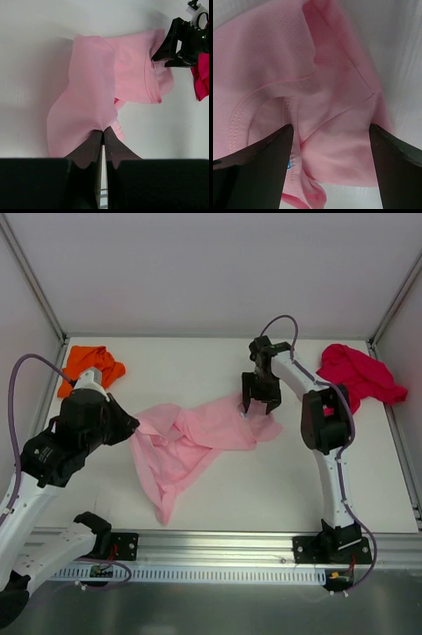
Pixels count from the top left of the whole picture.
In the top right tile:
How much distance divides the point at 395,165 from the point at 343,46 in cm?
7.1

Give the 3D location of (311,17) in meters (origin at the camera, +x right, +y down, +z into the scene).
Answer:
(-0.003, -0.047, 0.099)

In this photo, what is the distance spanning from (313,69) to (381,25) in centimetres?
4.6

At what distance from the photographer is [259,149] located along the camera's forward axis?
0.308 feet

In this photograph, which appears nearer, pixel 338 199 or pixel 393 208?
pixel 393 208

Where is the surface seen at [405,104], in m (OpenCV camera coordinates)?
(0.066, 0.000, 0.130)

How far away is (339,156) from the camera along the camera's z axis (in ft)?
0.55

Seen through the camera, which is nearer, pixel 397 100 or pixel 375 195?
pixel 397 100

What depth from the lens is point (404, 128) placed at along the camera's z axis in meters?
0.15

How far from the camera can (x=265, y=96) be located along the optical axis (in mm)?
126

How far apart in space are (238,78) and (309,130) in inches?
2.66

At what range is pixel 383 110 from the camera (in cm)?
13.1

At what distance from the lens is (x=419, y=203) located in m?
0.06

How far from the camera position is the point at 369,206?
281 mm

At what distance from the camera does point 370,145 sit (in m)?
0.15

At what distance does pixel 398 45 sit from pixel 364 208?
27.9 cm

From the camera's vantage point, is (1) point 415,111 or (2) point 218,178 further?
(1) point 415,111
